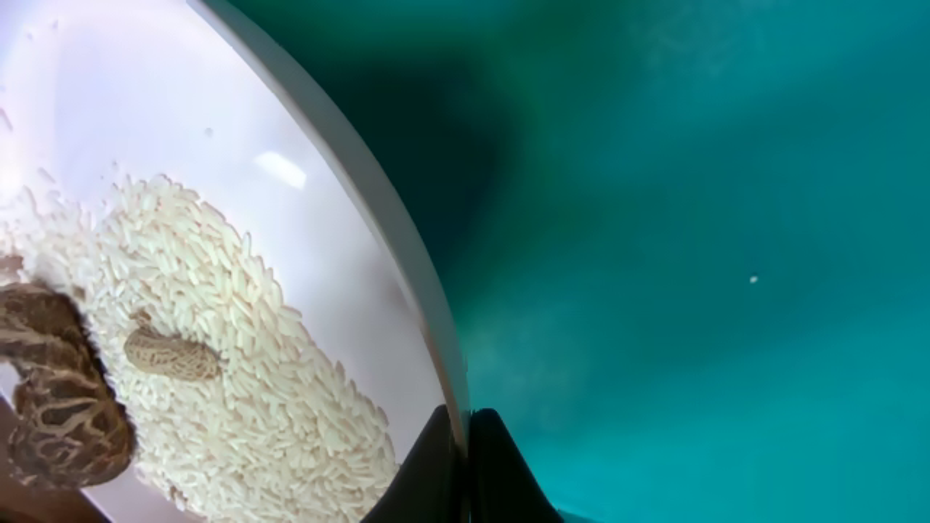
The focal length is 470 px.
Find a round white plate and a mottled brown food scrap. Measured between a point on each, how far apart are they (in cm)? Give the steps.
Round white plate: at (147, 102), depth ≈ 9.8 cm
Mottled brown food scrap: at (58, 392), depth ≈ 12.7 cm
Offset across the image ≈ 8.2 cm
Depth offset = 12.7 - 9.8 = 2.9 cm
Total distance = √(offset across the image² + depth offset²) = √(8.2² + 2.9²) = 8.7 cm
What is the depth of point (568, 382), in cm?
17.5
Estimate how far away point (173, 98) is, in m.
0.095
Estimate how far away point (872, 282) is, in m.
0.140
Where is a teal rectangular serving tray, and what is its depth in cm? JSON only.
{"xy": [698, 218], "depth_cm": 14.4}
